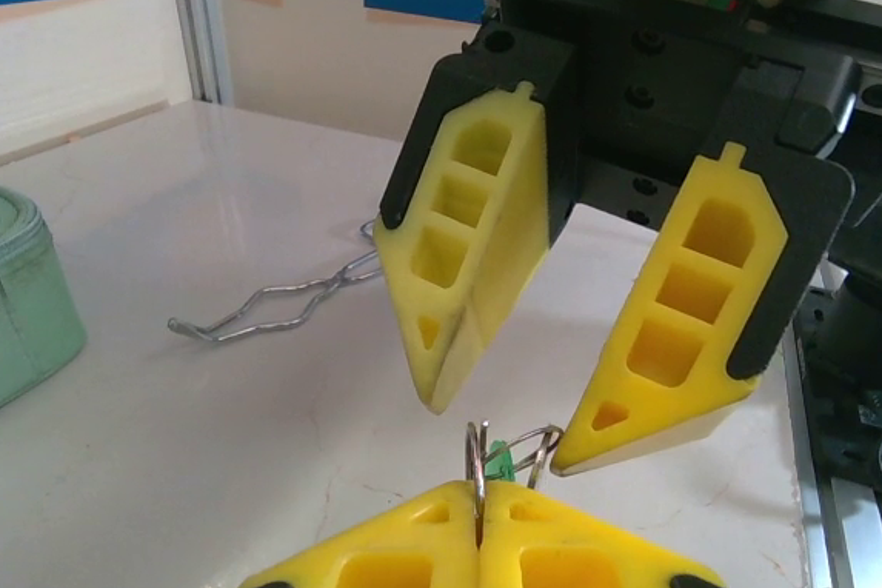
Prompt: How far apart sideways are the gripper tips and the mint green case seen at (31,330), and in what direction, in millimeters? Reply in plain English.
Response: The lateral move that lines the hand up with the mint green case seen at (31,330) is 242 mm to the left.

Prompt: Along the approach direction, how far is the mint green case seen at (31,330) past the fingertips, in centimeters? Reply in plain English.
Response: The mint green case seen at (31,330) lies ahead of the gripper tips, along the gripper axis, by 21.2 cm.

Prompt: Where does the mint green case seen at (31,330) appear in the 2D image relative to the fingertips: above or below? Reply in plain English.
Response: The mint green case seen at (31,330) appears above the fingertips in the 2D image.

